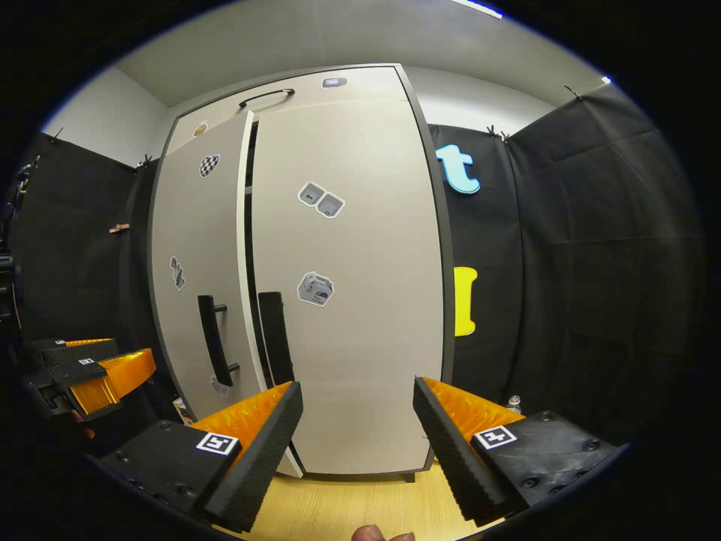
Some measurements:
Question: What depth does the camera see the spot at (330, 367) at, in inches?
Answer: 12.9 inches.

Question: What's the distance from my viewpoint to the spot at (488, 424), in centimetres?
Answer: 6.8 centimetres.

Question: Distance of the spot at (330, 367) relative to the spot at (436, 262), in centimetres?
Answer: 23.0 centimetres.

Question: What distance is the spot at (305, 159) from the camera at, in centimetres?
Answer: 31.8 centimetres.

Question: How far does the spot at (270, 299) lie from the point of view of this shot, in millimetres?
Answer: 314 millimetres.

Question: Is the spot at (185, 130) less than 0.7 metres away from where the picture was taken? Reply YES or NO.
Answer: YES.

